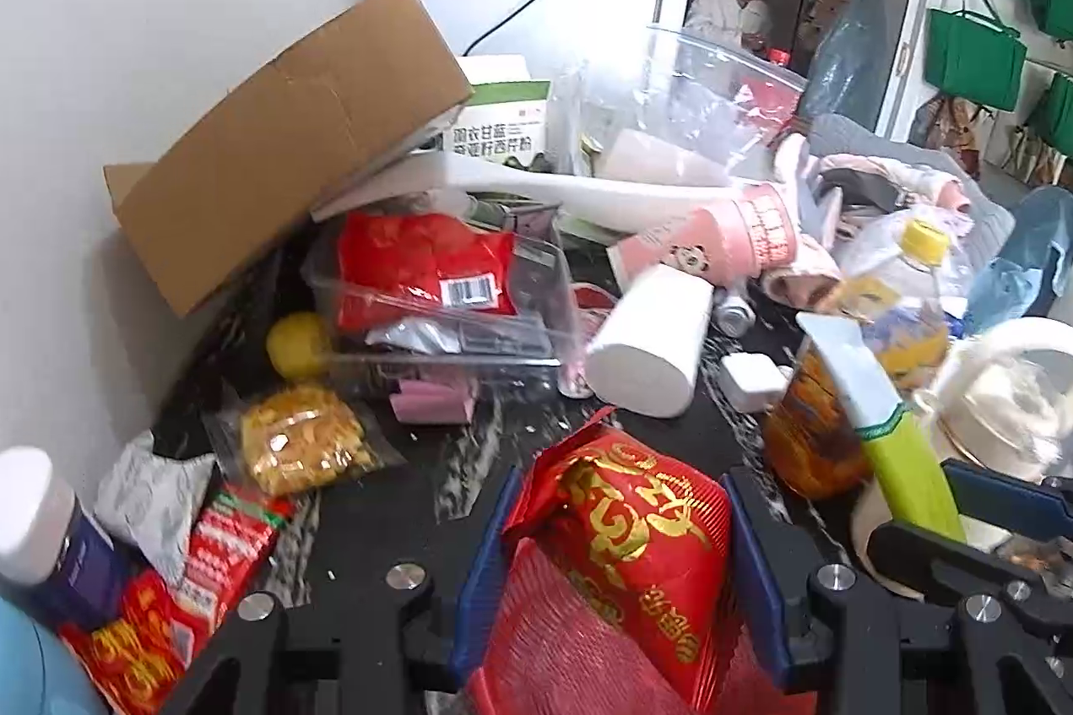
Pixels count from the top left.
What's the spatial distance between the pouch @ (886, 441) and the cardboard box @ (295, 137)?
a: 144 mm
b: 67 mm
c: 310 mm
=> c
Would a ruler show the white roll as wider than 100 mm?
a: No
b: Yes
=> a
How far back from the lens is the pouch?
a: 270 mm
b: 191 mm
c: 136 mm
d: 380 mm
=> c
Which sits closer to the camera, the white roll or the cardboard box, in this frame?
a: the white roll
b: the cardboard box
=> b
